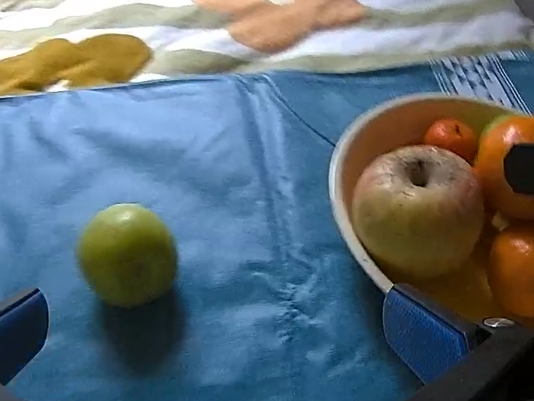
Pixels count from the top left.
If the gripper fingers can only open to 8 centimeters, is the green apple narrow enough to fit between them? Yes
Assuming the camera doesn't move, which way should the green apple be pushed sideways so it sits in the horizontal centre of the image? Right
what's the camera-frame offset from the green apple at x=127, y=255 to the blue cloth at x=225, y=175 (left/right, up/down, forward/back)? Roughly is fine. Right by 5 centimeters, up by 4 centimeters, forward by 9 centimeters
